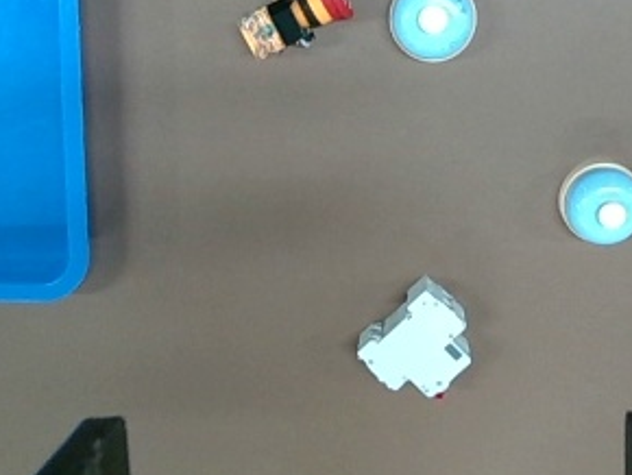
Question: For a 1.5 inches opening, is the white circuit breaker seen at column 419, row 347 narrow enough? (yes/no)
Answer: No

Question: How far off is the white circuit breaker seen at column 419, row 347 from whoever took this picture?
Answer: About 24.9 inches

